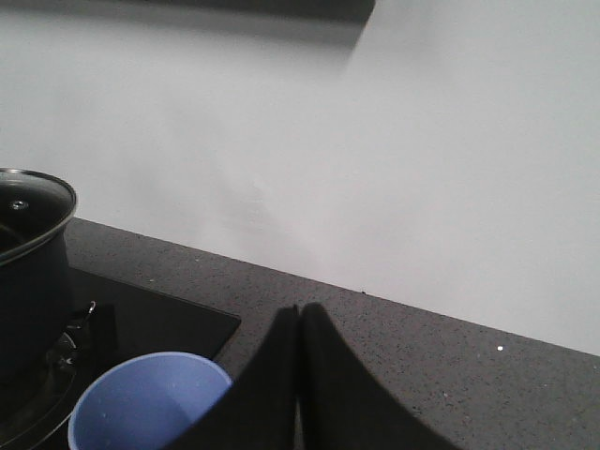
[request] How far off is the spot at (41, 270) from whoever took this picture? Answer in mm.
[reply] The camera is 305 millimeters from the spot at (41, 270).
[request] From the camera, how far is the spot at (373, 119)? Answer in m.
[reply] It's about 0.456 meters away.
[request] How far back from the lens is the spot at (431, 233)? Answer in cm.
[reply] That's 47.8 centimeters.
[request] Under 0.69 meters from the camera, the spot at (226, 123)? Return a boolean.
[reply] true
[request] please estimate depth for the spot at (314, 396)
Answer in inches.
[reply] I'd estimate 3.0 inches.
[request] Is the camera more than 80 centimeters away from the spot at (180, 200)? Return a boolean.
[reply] false
